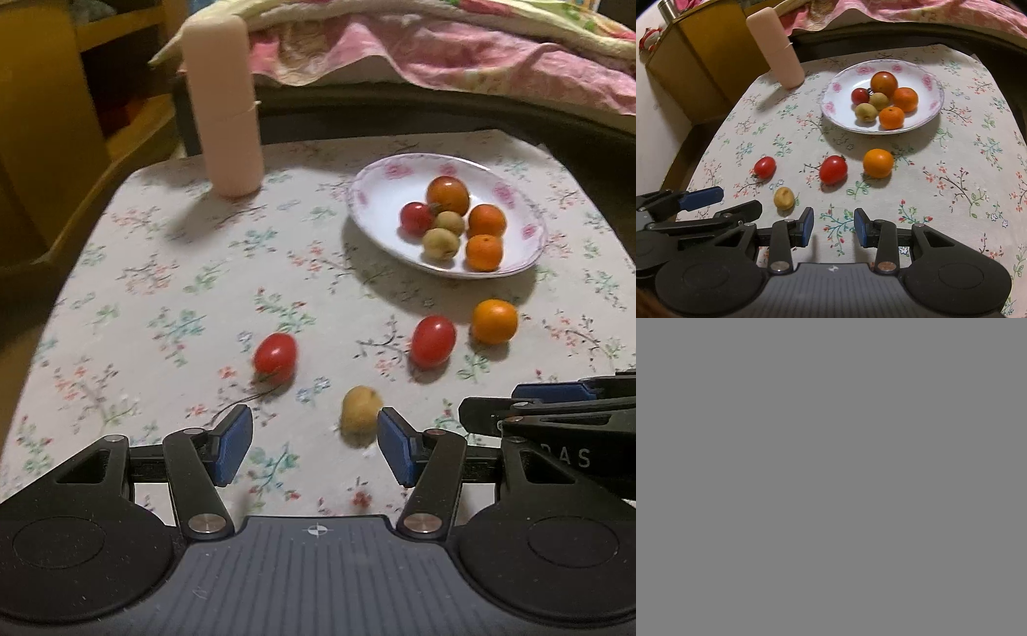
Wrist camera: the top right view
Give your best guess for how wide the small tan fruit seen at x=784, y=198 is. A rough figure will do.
26 millimeters

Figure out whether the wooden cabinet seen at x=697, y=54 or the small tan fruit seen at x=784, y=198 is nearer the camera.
the small tan fruit

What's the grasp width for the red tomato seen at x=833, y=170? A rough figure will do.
33 millimeters

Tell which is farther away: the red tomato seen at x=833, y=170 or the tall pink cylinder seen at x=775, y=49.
the tall pink cylinder

